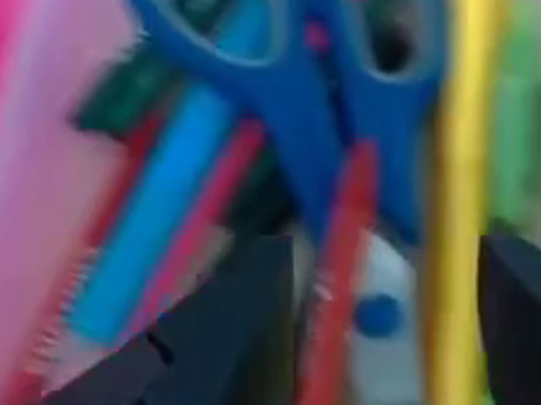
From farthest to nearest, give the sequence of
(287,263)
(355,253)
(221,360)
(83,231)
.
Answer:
(83,231) → (355,253) → (287,263) → (221,360)

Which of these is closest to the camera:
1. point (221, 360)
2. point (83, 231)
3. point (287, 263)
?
point (221, 360)

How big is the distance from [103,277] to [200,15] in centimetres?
6.6

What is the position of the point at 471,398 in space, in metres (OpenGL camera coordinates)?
(0.043, -0.042, -0.168)

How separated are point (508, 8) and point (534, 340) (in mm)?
127

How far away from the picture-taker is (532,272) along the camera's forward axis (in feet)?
0.294

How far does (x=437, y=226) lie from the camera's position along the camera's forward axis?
185 mm

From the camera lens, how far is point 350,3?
0.186 metres

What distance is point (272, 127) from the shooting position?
0.590ft

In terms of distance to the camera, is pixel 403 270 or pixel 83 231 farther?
pixel 83 231

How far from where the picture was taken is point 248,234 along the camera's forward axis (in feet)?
0.625

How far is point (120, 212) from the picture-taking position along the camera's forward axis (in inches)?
7.57

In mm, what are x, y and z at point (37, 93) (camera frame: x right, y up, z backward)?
(-58, 28, -199)

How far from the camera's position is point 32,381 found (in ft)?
0.602

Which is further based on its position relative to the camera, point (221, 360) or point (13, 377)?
point (13, 377)

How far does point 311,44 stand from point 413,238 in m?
0.051

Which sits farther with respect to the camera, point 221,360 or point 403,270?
point 403,270

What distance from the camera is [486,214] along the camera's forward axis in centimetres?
17.7

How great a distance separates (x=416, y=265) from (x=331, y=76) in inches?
1.91

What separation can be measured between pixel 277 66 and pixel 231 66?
1.1cm

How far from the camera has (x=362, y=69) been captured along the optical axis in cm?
18.2

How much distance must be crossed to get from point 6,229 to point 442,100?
0.361 feet

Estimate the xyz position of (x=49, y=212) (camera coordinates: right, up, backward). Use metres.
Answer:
(-0.054, -0.002, -0.199)
